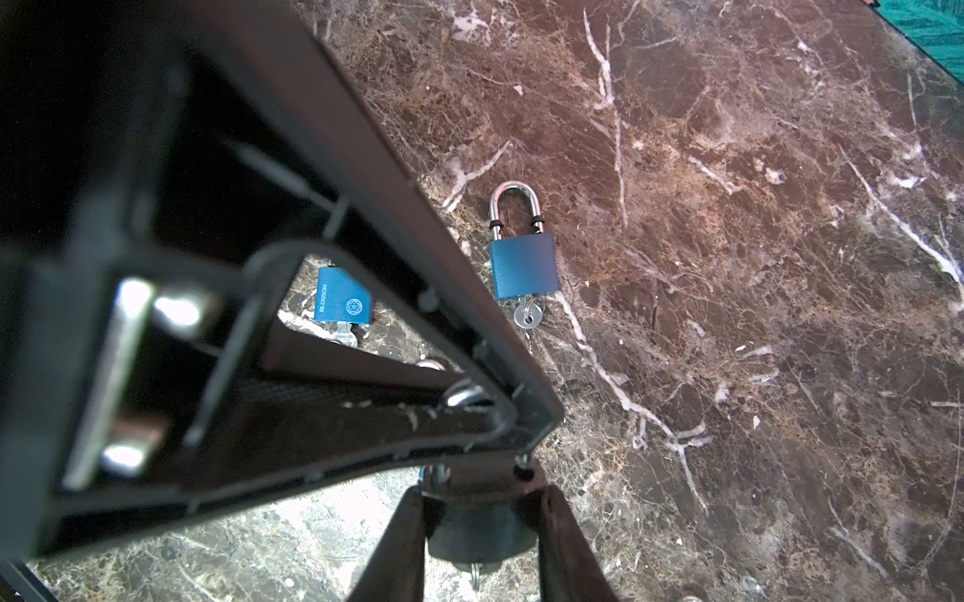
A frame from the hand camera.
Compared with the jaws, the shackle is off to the right.
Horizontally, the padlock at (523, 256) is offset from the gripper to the right.
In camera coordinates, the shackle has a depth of 246mm.
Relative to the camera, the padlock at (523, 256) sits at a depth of 231mm.
